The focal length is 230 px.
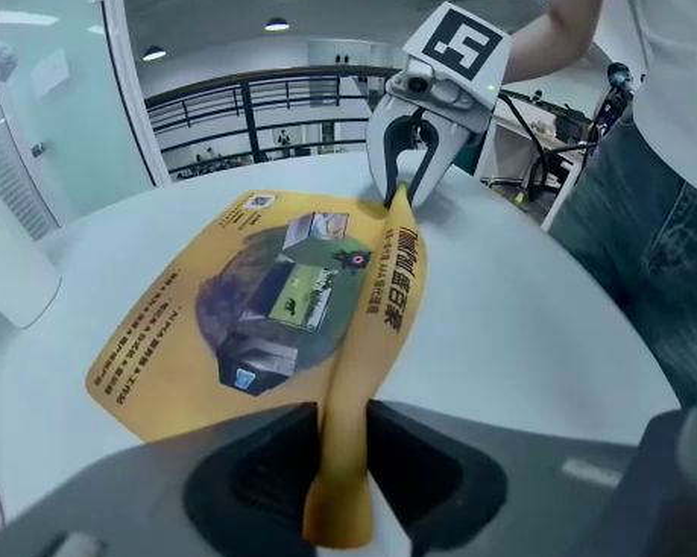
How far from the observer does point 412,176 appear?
33.5 centimetres

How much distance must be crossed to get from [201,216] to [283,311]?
189 mm

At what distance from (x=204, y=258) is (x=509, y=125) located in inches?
99.10

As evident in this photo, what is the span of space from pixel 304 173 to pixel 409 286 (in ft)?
0.863

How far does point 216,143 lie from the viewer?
3.331 meters

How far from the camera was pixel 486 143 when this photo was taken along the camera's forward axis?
1865 millimetres

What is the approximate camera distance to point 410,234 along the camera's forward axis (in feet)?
0.567

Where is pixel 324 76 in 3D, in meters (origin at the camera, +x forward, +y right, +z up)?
(4.264, -0.494, 4.603)

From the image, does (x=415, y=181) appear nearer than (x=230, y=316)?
No

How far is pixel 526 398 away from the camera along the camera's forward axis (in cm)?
11.6

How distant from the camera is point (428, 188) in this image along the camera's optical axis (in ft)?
0.685

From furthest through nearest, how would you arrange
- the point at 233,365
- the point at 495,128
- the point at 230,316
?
the point at 495,128 → the point at 230,316 → the point at 233,365

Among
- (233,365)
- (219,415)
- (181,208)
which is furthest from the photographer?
(181,208)

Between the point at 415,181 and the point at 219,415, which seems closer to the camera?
the point at 219,415

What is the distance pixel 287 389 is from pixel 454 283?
0.150m

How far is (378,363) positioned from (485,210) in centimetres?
26.0

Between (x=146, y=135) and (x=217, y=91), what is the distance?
13.703 feet

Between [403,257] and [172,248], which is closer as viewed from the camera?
[403,257]

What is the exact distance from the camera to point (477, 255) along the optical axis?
209 mm

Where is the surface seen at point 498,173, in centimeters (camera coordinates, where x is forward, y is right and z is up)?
(211.6, 160.5, 112.8)

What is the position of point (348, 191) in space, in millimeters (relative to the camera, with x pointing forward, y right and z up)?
(283, 1, 110)

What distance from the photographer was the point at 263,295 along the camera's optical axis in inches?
6.48

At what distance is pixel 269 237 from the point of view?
21.4cm
